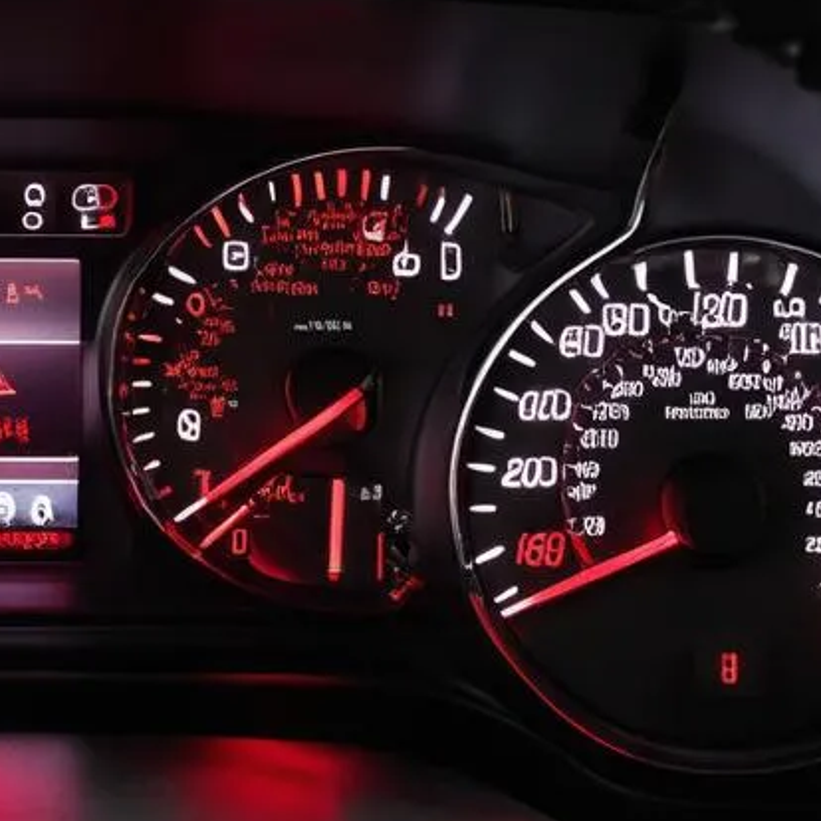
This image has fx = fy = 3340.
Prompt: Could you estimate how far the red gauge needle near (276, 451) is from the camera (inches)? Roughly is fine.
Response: About 26 in

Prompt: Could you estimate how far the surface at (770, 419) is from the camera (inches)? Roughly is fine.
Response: About 25 in

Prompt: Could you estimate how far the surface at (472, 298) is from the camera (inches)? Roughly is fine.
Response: About 26 in

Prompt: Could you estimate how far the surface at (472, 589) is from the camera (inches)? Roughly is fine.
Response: About 25 in

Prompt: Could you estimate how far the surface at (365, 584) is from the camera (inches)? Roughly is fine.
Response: About 25 in

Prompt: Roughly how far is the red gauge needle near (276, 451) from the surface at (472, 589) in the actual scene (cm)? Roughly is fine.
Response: About 5 cm

